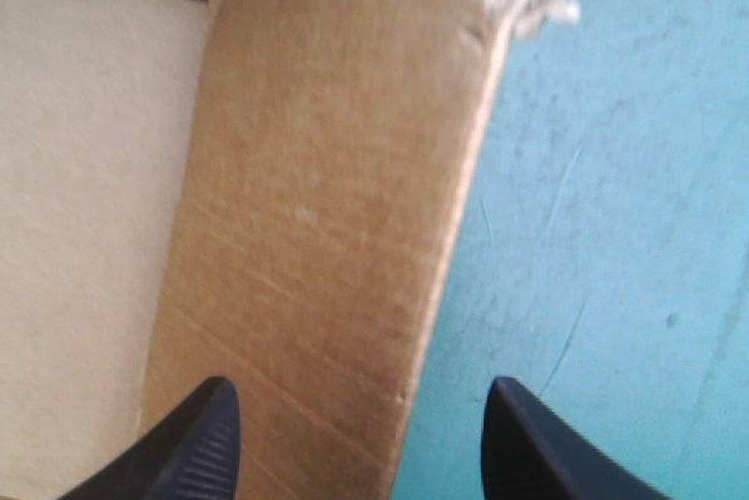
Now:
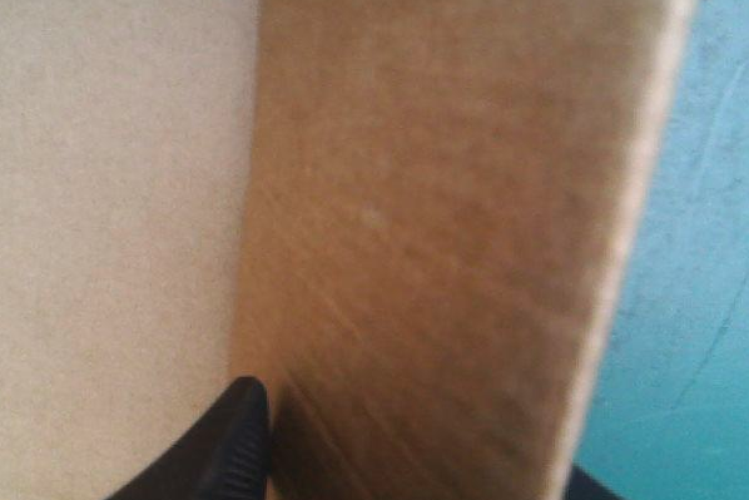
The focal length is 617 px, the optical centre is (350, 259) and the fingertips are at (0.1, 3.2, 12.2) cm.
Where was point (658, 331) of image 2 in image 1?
[522, 344]
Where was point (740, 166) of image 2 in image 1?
[576, 221]
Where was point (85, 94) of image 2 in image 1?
[72, 130]
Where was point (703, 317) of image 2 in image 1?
[554, 334]
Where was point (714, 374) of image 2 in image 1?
[562, 378]
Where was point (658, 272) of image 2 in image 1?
[521, 299]
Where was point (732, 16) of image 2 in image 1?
[572, 114]
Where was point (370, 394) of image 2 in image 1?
[299, 333]
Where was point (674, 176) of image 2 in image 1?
[532, 226]
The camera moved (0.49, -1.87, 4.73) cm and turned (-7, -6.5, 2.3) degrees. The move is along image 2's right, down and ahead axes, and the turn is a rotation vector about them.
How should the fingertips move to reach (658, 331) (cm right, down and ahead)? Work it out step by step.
Match in image 1: (522, 344)
Lens distortion: small
Without the rotation = (522, 344) rotated by (7, 6.5, -2.3) degrees = (600, 261)
Shift in y = 261 - 331 = -70 px
Pixels from centre = 261 - 259 = 2 px
Depth = (focal length × move down - pixels from centre × move ahead) / shift = (617 × (-1.87) - 2 × 4.73) / (-70) = (-1153.79 - 9.46) / (-70) = -1163.25 / (-70) = 16.6 cm
Right of the camera = (x - centre x) × depth / focal length = (658 - 350) × 16.6 / 617 = 8.3 cm
Down from the camera = (y - centre y) × depth / focal length = (331 - 259) × 16.6 / 617 = 1.9 cm
From the fingertips = (right, down, depth) - fingertips = (8.3, 1.9, 16.6) - (0.1, 3.2, 12.2) = (8.2, -1.3, 4.4) cm
Between the fingers? no
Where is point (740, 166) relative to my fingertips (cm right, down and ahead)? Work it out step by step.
Match in image 1: (576, 221)
Lens distortion: small
Without the rotation = (576, 221) rotated by (7, 6.5, -2.3) degrees = (660, 129)
Shift in x = 660 - 740 = -80 px
Pixels from centre = 660 - 350 = 310 px
Depth = (focal length × move right - pixels from centre × move ahead) / shift = (617 × 0.49 - 310 × 4.73) / (-80) = (302.33 - 1466.3) / (-80) = -1163.97 / (-80) = 14.5 cm
Right of the camera = (x - centre x) × depth / focal length = (740 - 350) × 14.5 / 617 = 9.2 cm
Down from the camera = (y - centre y) × depth / focal length = (166 - 259) × 14.5 / 617 = -2.2 cm
From the fingertips = (right, down, depth) - fingertips = (9.2, -2.2, 14.5) - (0.1, 3.2, 12.2) = (9.1, -5.4, 2.3) cm
Between the fingers? no
